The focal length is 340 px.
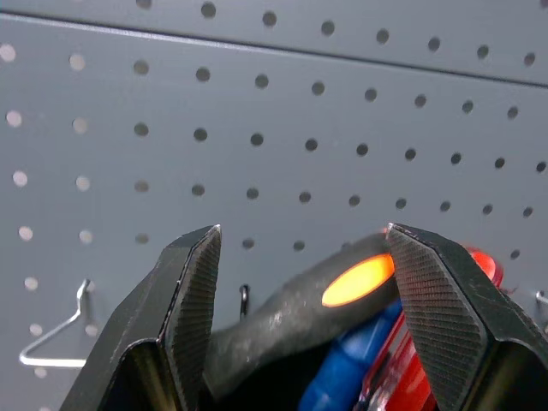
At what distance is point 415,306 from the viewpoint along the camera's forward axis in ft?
0.28

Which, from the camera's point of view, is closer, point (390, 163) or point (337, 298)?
point (337, 298)

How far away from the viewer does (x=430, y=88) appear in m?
0.17

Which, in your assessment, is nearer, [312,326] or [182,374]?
[182,374]

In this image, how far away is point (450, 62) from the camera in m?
0.17

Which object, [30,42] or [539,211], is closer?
[30,42]

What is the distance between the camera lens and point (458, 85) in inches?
6.82

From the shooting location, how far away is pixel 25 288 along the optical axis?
0.17 m

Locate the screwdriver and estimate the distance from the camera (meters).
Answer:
(342, 286), 0.100 meters

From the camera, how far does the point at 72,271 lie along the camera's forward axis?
17.3cm

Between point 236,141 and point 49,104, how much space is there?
87 millimetres

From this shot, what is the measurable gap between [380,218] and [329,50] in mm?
92

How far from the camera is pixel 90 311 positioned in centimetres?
18.0

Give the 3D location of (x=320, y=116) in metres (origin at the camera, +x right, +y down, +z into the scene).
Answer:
(0.024, -0.045, 0.169)

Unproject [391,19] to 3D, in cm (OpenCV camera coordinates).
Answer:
(5.7, -9.0, 16.0)

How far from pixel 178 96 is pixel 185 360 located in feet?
0.41

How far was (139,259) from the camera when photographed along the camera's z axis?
0.18 meters

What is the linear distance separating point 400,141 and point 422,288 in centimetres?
11.4
